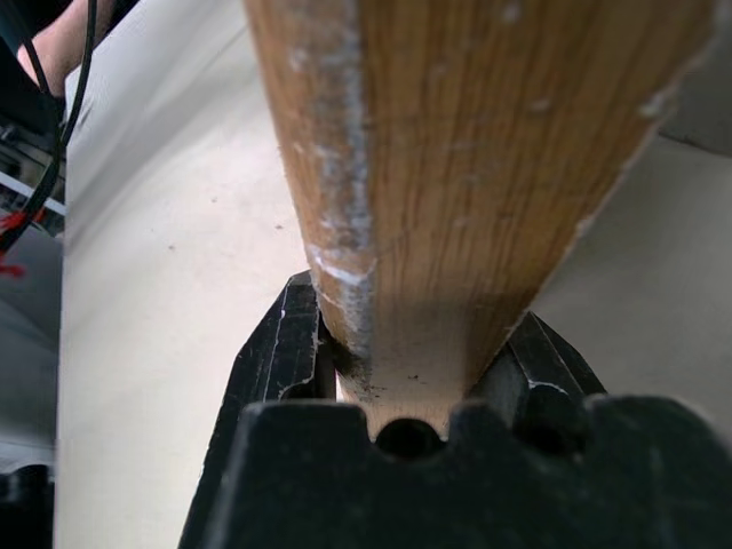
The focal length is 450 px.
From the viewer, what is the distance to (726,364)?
9.2 cm

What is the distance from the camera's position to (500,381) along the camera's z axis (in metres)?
0.075

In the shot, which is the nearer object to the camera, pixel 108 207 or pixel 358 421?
pixel 358 421

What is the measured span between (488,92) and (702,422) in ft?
0.171

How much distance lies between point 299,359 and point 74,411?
19.8cm

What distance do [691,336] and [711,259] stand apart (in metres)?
0.020

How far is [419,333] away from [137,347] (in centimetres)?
18.4

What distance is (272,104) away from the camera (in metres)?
0.051

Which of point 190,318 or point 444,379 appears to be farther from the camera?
point 190,318

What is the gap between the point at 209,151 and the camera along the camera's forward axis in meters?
0.256

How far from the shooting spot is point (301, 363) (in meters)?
0.067

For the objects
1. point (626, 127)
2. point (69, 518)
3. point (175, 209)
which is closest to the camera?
point (626, 127)

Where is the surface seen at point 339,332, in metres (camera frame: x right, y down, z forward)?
(-0.003, 0.009, 0.068)

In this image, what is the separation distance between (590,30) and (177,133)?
0.966 ft

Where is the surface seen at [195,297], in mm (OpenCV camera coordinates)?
(-74, 11, 202)

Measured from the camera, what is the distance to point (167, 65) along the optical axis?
354 millimetres

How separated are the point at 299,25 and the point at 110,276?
254 millimetres

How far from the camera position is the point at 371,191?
0.053 m

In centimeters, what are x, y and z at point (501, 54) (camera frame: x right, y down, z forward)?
(1.3, -2.0, 4.0)

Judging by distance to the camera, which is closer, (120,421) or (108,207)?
(120,421)

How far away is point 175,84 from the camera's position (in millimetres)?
329

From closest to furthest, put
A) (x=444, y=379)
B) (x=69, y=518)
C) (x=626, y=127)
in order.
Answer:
(x=626, y=127), (x=444, y=379), (x=69, y=518)

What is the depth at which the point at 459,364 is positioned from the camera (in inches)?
2.86
